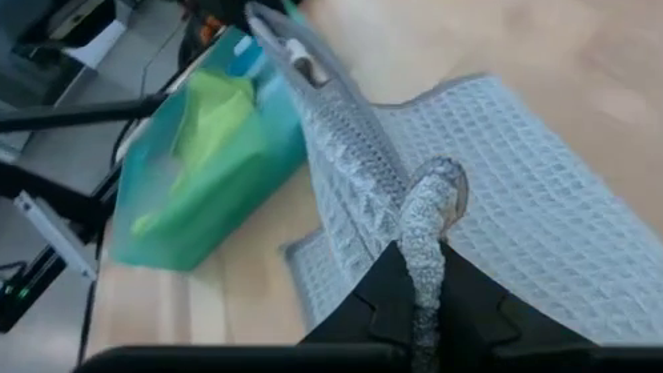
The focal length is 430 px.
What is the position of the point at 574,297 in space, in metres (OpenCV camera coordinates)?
(0.100, 0.046, 0.169)

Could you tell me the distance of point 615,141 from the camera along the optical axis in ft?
0.635

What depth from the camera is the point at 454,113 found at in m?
0.256

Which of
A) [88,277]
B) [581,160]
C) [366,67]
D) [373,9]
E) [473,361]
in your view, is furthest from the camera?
[88,277]

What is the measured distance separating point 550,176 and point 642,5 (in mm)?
109

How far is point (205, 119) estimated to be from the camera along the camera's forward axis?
0.462 metres

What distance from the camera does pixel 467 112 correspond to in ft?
0.827

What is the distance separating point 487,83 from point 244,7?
150 mm

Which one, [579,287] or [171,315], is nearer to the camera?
[579,287]

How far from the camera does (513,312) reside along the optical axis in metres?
0.065

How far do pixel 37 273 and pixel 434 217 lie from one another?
0.795 meters

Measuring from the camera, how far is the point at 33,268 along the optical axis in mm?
740

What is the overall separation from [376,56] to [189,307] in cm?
27.4

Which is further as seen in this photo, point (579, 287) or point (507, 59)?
point (507, 59)

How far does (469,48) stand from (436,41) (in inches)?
1.42

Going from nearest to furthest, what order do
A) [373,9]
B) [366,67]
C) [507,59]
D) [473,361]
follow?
[473,361], [507,59], [366,67], [373,9]

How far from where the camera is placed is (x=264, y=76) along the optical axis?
0.441 m

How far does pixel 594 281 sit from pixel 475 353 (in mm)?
139

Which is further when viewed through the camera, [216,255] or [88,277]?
[88,277]

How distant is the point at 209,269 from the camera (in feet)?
1.311

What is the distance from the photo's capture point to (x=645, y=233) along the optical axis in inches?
6.57

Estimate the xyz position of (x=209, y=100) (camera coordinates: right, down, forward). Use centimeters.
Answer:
(-12.6, -9.0, 46.0)

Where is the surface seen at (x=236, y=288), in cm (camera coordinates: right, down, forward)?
(-7.6, 8.2, 35.7)
